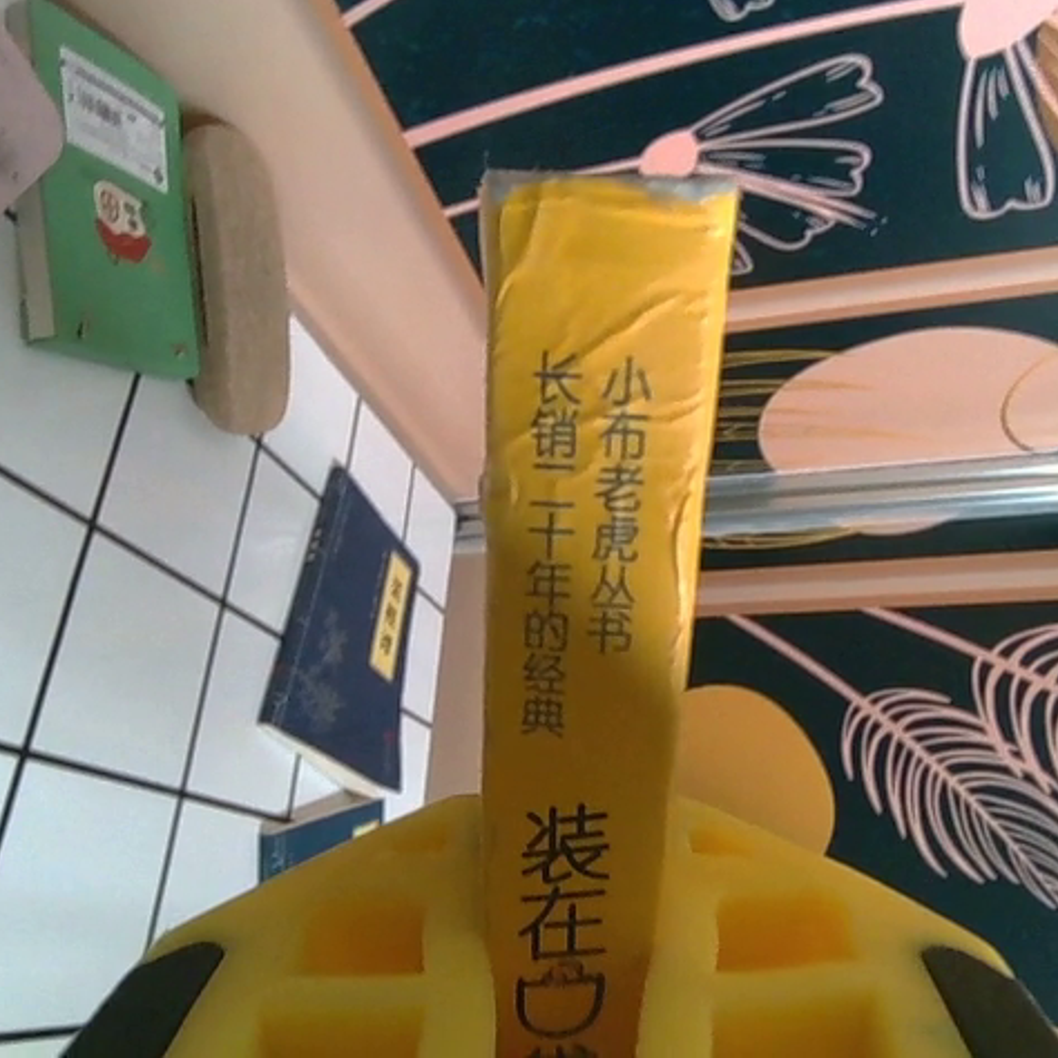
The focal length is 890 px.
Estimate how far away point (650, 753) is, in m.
0.06
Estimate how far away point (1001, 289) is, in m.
0.56
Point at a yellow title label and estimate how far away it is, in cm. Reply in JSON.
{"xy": [608, 271], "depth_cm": 5.4}
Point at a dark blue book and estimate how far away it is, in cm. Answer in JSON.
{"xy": [340, 672], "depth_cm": 56.8}
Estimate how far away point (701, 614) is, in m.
0.80
